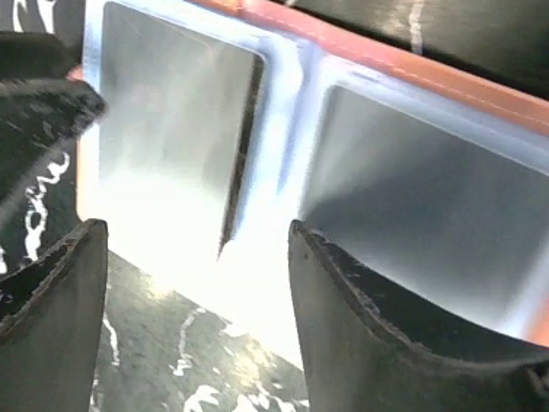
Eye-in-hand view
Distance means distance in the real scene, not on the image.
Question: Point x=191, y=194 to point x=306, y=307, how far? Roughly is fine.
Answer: 6 cm

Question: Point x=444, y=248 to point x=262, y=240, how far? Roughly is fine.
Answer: 5 cm

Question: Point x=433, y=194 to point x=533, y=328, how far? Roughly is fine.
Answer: 3 cm

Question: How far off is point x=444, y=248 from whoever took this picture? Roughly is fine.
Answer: 13 cm

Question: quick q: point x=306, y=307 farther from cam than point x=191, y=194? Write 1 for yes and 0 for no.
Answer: 0

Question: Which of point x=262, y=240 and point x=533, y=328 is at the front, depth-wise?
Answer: point x=533, y=328

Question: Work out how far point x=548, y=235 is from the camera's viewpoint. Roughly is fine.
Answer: 12 cm

